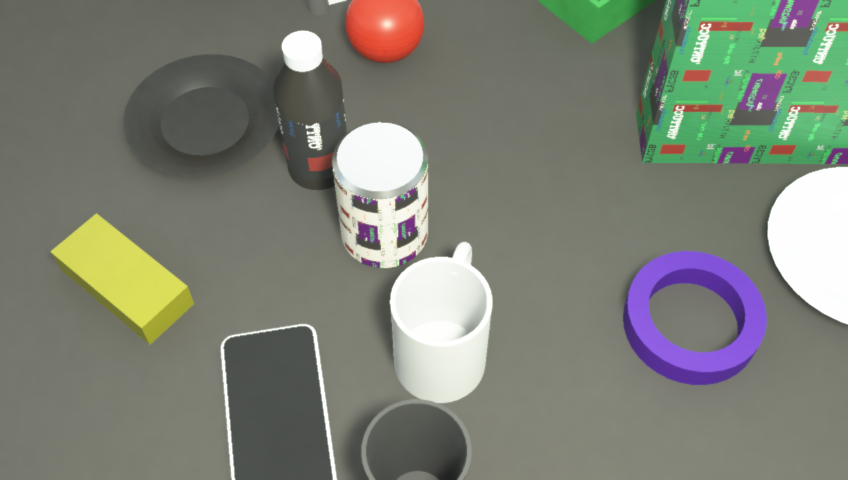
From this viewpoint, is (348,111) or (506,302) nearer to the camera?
(506,302)

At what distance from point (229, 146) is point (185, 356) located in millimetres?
208

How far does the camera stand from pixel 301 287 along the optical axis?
867 millimetres

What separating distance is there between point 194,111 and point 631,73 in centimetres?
41.2

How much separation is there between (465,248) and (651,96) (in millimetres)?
236

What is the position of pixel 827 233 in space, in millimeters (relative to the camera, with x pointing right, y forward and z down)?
(344, 890, -6)

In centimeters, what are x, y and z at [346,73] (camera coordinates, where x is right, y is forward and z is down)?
(-7.4, 99.3, -15.8)

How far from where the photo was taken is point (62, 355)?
2.734 ft

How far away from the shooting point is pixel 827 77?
0.84m

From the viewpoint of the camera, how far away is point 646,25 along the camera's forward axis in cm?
102.6

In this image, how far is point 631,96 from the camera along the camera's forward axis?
3.205ft

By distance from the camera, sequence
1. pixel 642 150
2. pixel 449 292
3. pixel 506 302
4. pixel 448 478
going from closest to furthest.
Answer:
1. pixel 448 478
2. pixel 449 292
3. pixel 506 302
4. pixel 642 150

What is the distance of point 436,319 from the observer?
0.84 metres

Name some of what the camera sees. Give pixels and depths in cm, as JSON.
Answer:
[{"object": "can", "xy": [382, 193], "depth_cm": 78.5}]

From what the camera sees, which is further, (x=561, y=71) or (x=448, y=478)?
(x=561, y=71)

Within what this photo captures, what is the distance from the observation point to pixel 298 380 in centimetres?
81.2

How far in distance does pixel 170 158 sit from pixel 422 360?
32.4 cm

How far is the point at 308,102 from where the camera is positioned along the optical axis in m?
0.82
